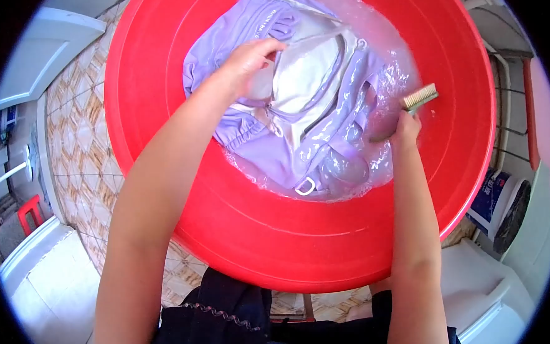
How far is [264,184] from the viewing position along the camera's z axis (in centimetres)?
42.1

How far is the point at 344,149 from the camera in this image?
39.6 cm

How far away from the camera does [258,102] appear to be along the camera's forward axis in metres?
0.31

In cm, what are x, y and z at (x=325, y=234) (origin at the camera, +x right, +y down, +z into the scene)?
(9.8, 12.0, 34.8)

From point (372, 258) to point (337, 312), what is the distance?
54.2 cm

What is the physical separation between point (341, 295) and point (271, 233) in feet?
1.61

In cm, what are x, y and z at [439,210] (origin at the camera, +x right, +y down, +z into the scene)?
(33.4, 7.3, 27.6)

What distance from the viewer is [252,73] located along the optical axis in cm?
23.0

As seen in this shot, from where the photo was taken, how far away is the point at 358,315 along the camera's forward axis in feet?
1.75

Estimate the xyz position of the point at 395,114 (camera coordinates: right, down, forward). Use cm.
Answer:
(29.0, -14.4, 38.3)

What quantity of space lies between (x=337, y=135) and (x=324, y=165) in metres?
0.07

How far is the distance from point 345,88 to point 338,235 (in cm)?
29.7

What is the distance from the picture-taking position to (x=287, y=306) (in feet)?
1.92

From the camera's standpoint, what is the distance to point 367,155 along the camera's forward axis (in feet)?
1.32

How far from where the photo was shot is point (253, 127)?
1.144 ft

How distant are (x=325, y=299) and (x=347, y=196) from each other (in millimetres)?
434

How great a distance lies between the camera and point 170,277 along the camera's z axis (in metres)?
0.55
